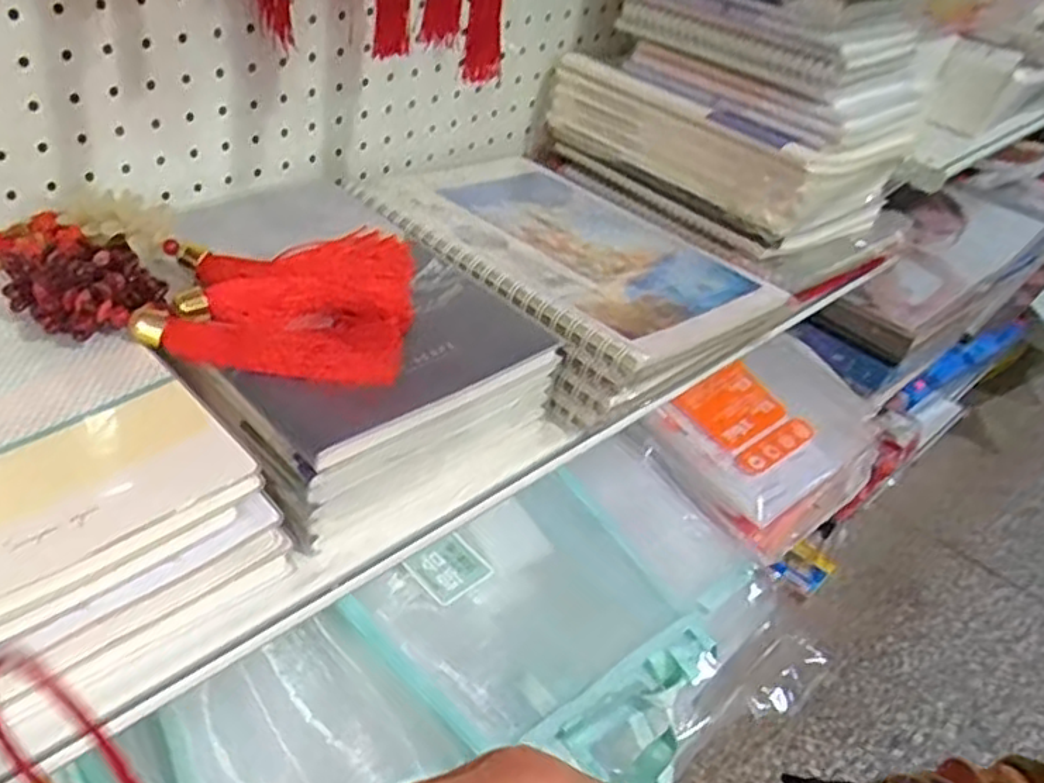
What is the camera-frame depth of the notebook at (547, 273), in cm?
63.1
